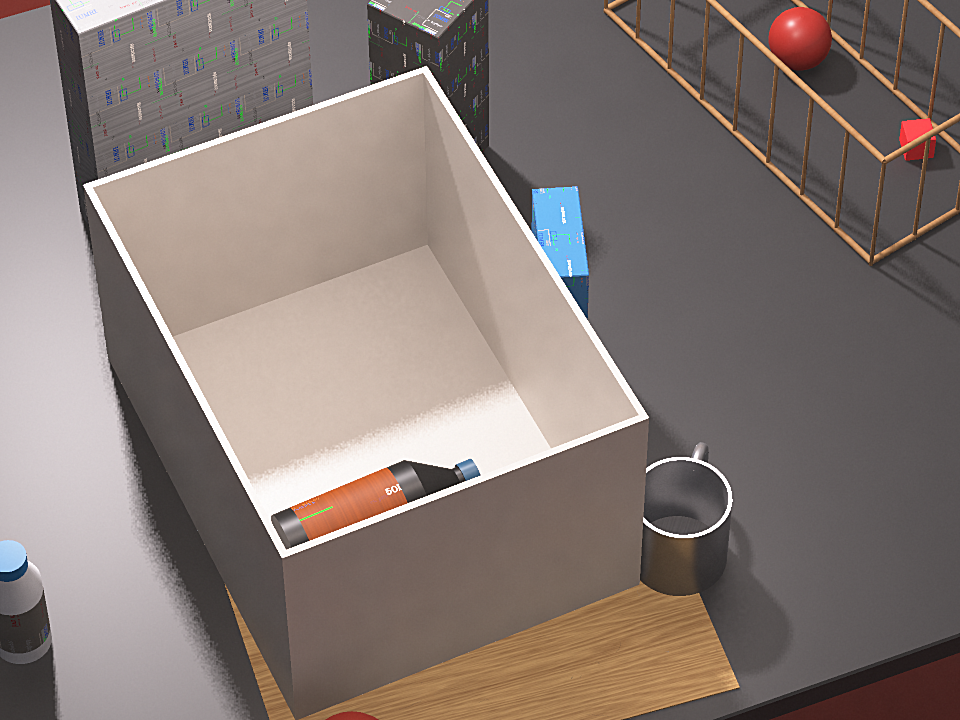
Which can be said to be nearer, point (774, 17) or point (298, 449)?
point (298, 449)

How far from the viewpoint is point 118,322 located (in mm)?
2822

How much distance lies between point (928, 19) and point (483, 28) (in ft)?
1.522

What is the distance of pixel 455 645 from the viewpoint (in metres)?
2.725

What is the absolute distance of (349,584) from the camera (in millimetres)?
2595

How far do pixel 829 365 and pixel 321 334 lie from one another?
429mm

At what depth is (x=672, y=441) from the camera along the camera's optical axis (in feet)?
9.422

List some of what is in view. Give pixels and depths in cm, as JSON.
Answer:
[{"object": "mug", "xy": [685, 524], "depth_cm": 281.3}, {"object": "ball", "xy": [800, 38], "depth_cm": 308.8}]

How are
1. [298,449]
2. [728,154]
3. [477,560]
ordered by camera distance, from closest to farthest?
[477,560] → [298,449] → [728,154]

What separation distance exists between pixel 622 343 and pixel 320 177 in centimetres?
29.5

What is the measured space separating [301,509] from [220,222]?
0.268 m

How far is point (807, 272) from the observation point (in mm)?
2984

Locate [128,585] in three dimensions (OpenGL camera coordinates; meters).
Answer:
(-0.282, -0.181, -2.784)

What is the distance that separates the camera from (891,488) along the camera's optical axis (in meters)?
2.841

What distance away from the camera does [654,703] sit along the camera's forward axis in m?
2.711

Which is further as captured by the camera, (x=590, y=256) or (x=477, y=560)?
(x=590, y=256)

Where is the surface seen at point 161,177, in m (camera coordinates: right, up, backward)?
(-0.255, 0.146, -2.781)

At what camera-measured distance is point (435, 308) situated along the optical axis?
2.955m
